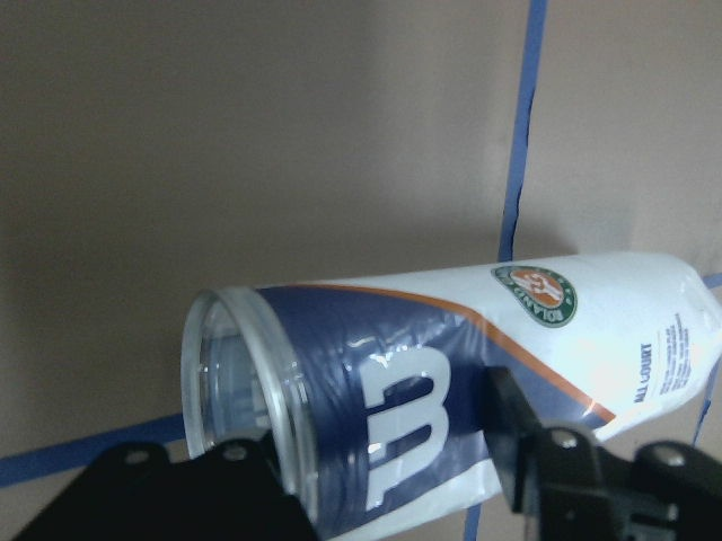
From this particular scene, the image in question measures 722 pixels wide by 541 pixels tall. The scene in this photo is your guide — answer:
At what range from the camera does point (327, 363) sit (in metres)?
0.116

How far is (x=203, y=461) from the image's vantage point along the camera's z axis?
0.103 metres

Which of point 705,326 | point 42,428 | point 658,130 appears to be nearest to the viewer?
point 42,428

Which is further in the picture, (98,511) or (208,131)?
(208,131)

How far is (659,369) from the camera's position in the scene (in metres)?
0.187

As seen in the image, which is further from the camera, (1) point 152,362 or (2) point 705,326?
(2) point 705,326

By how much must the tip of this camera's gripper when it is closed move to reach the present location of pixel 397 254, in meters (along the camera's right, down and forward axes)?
(-0.001, -0.044, 0.047)

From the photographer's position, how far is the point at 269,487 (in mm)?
96

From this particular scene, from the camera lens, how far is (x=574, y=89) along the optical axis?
0.761ft

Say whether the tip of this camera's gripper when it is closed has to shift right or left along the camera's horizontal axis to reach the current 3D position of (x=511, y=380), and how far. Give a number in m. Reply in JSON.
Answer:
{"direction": "right", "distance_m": 0.024}

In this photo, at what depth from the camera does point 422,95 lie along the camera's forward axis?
19.1 cm

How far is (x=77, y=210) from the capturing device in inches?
5.63

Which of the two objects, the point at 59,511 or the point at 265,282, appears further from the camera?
the point at 265,282

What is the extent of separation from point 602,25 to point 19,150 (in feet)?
0.742

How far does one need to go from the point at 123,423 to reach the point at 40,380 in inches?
1.14

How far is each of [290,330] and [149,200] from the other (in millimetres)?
67

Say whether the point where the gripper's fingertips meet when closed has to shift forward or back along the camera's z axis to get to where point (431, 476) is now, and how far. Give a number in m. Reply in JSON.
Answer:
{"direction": "back", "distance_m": 0.027}

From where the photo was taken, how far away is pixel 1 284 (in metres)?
0.138

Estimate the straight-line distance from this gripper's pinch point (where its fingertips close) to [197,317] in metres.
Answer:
0.068

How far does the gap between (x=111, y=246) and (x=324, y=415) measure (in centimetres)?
8.3

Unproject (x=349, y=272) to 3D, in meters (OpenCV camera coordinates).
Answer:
(-0.008, 0.001, 0.196)

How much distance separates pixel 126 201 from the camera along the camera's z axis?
0.149 meters

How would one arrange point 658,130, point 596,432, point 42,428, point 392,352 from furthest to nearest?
point 658,130, point 596,432, point 42,428, point 392,352

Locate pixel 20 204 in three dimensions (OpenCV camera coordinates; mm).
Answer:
(-90, -16, 136)

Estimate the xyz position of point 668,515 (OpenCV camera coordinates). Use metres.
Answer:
(0.055, 0.046, 0.097)

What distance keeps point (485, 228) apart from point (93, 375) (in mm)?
158

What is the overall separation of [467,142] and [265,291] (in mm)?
117
